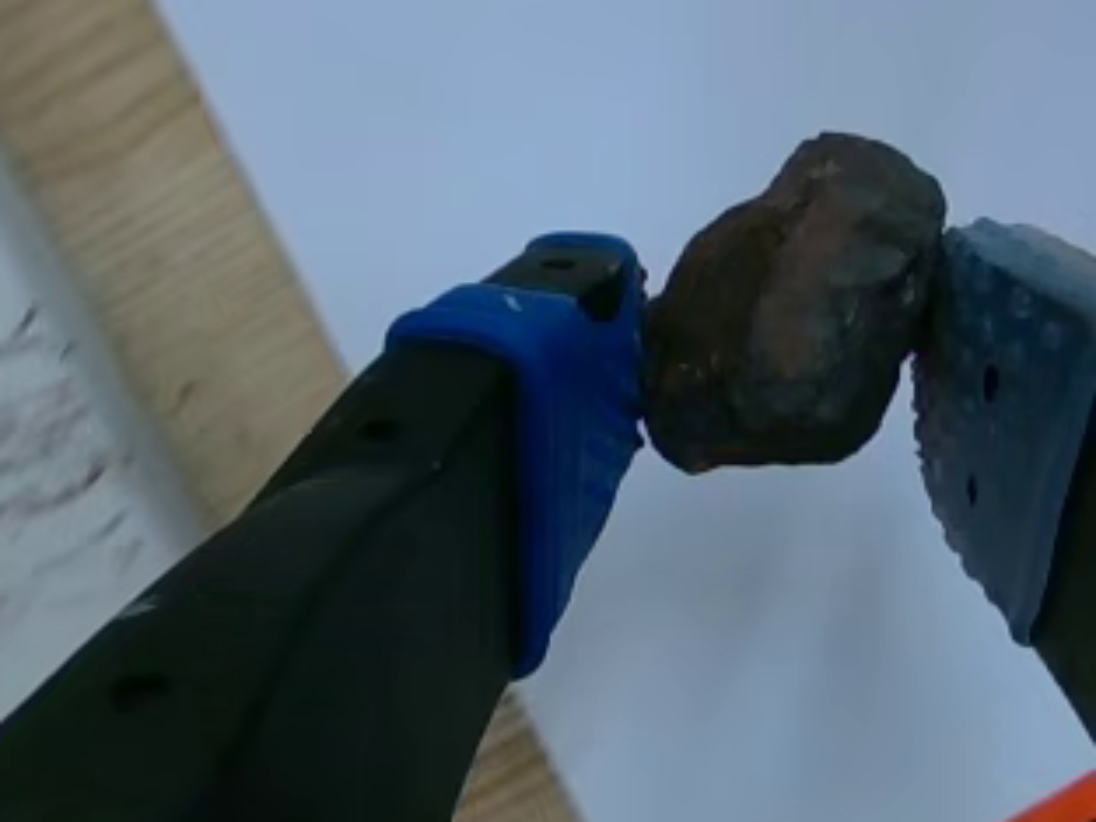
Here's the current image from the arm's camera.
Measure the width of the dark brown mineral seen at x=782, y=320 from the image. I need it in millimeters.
24
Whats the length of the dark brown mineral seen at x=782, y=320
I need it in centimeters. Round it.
4
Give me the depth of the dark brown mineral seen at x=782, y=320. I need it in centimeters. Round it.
13
